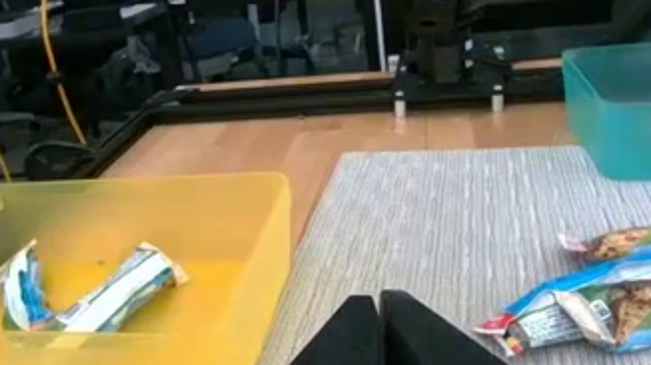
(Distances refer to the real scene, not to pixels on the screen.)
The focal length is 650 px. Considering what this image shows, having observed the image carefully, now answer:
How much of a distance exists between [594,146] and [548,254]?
156 millimetres

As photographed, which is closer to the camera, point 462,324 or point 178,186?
point 462,324

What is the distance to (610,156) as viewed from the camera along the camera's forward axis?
528 mm

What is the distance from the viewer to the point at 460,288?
420 millimetres

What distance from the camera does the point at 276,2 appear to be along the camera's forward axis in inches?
40.76

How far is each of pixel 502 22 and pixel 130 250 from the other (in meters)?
0.74

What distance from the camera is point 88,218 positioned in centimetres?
47.9

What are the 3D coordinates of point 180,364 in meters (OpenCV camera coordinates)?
(-0.069, 0.086, 0.300)

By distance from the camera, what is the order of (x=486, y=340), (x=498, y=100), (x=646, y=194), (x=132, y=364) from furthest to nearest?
(x=498, y=100) → (x=646, y=194) → (x=486, y=340) → (x=132, y=364)

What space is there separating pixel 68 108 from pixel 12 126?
153.2cm

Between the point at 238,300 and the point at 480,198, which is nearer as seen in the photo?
the point at 238,300

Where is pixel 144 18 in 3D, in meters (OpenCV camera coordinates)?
(-0.543, -0.489, 1.936)

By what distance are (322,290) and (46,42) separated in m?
1.73

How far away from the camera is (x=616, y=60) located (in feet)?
2.14

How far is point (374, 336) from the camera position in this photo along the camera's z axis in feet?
0.28

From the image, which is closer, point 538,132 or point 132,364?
point 132,364

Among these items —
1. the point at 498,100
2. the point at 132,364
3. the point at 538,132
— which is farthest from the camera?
the point at 498,100

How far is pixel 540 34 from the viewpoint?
40.28 inches

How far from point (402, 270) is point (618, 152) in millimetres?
212

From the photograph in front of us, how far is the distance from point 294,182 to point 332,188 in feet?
0.14

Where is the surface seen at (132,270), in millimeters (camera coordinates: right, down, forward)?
(-125, 57, 412)

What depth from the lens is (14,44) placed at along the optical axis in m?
1.91

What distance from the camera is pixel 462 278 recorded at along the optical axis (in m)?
0.43
